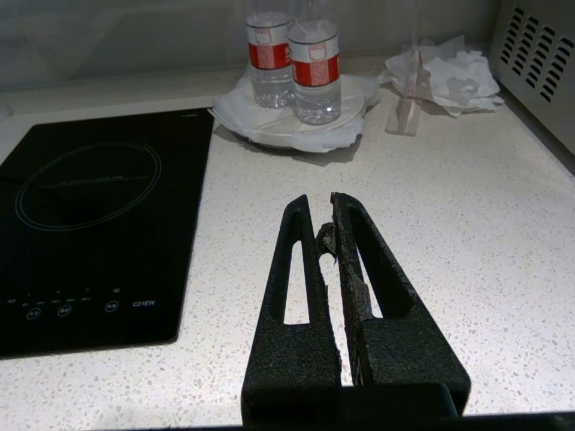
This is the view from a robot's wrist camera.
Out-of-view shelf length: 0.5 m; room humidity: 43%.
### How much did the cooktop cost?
The photo can't tell me that.

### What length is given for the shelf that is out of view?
0.5 m.

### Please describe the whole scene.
A black gripper reaches over a pale speckled counter. A black cooktop is on the left, and two clear bottles with red and white labels stand on something white and crumpled at the back. Crumpled white material lies at the back right, near a pale vented object.

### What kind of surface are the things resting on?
A pale, speckled countertop.

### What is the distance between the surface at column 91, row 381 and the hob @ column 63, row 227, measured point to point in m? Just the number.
0.212

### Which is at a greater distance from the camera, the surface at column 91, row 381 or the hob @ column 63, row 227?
hob @ column 63, row 227

